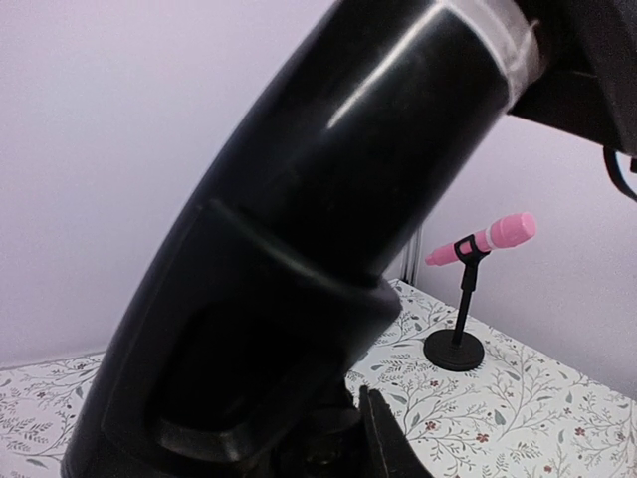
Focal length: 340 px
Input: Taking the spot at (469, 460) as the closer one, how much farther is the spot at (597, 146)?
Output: 0.102 metres
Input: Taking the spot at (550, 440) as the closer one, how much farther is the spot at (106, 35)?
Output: 0.072 metres
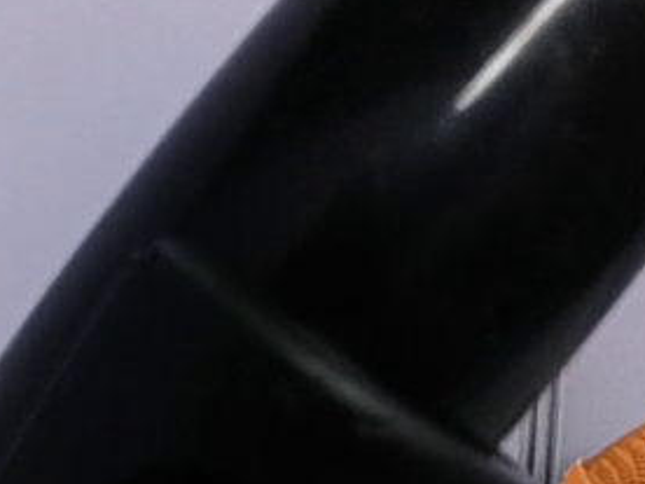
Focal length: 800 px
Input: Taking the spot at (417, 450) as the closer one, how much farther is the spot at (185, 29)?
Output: 0.425 metres
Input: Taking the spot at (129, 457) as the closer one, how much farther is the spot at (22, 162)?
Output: 0.357 metres
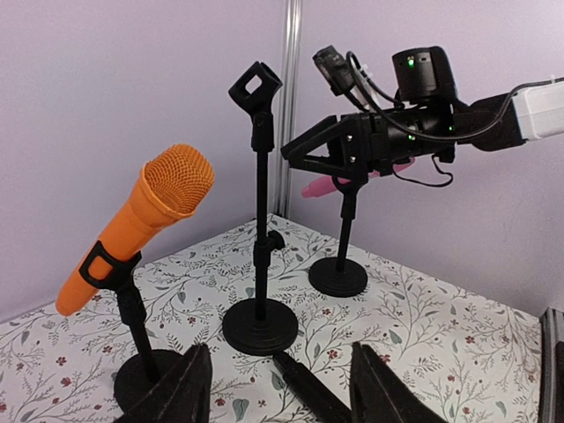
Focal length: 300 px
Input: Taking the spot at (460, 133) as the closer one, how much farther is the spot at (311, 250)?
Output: 0.368 metres
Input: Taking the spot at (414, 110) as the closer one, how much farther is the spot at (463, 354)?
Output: 0.054 metres
